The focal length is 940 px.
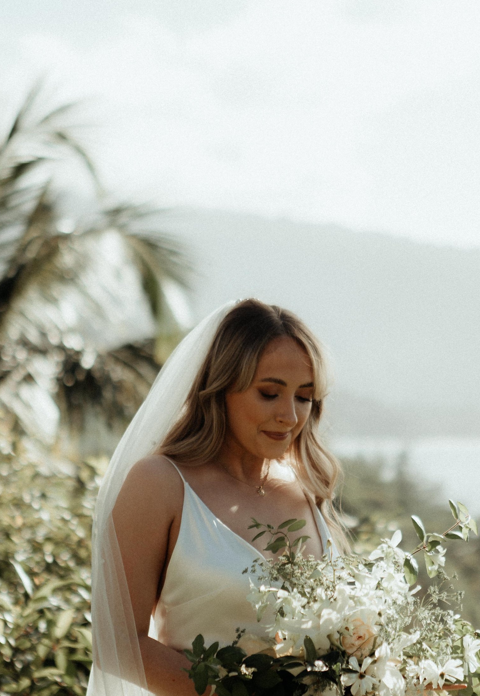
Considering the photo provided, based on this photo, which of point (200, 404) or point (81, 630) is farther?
point (81, 630)

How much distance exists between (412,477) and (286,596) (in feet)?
38.4

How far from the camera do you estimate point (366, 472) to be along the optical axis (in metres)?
13.5

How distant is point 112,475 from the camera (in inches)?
99.5

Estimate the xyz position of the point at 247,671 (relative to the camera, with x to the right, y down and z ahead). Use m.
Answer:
(0.02, 0.69, 1.96)

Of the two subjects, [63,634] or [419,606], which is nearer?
[419,606]

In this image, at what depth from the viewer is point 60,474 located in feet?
15.3

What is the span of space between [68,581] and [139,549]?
1.16 metres

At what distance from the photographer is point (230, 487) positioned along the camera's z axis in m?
2.54

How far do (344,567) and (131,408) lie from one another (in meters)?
7.34

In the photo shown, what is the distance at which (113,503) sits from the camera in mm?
2367

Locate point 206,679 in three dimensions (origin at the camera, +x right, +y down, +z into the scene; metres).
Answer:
(-0.07, 0.69, 1.92)

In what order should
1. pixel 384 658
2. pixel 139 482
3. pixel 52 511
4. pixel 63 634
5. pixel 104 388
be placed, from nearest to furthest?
pixel 384 658 < pixel 139 482 < pixel 63 634 < pixel 52 511 < pixel 104 388

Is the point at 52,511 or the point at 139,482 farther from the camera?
the point at 52,511

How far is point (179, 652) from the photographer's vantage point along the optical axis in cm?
228

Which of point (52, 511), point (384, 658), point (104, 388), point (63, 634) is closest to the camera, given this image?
point (384, 658)

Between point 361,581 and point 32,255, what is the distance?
7801 mm

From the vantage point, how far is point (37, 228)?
31.3 ft

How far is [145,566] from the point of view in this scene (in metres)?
2.28

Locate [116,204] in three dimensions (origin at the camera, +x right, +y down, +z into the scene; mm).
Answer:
(-1234, -1424, 9580)

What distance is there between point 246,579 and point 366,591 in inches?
14.5

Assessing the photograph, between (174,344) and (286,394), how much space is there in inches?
279

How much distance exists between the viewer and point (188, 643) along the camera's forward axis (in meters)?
2.32
